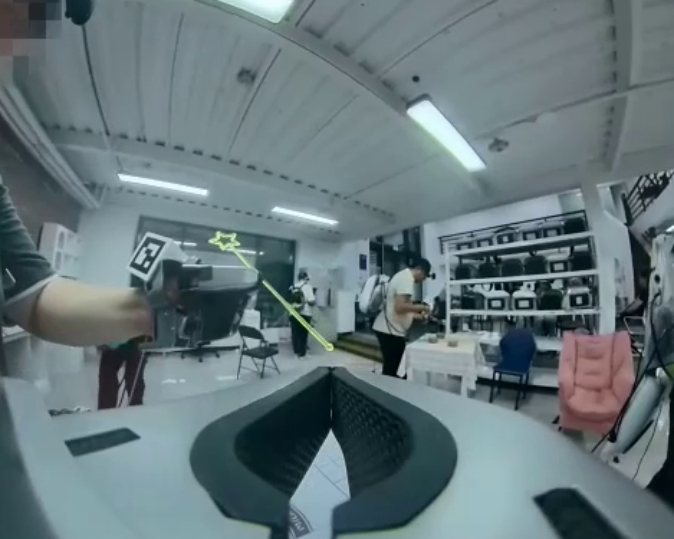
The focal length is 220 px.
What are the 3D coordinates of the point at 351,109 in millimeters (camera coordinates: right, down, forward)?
(133, -1464, 1715)

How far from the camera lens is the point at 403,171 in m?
2.725

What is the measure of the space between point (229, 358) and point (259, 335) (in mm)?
1486

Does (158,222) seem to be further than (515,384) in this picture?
Yes

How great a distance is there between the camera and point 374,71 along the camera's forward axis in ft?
4.207

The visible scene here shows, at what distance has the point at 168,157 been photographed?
206.5cm

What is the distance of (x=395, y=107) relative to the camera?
142.7 centimetres

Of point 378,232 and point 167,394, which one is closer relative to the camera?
point 167,394

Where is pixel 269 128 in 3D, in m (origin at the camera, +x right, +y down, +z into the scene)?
(-0.706, -1.460, 1.958)

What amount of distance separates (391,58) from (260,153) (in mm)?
1809

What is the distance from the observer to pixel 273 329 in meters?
4.839

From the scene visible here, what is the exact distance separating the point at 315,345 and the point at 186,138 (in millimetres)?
4386

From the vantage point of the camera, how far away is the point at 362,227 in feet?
16.423

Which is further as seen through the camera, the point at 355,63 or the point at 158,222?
the point at 158,222

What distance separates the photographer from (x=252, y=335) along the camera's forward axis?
2.740 m

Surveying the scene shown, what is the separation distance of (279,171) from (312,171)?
46.7 centimetres

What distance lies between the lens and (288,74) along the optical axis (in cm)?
132.1

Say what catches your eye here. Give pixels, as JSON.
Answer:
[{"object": "star stick", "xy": [276, 295]}]
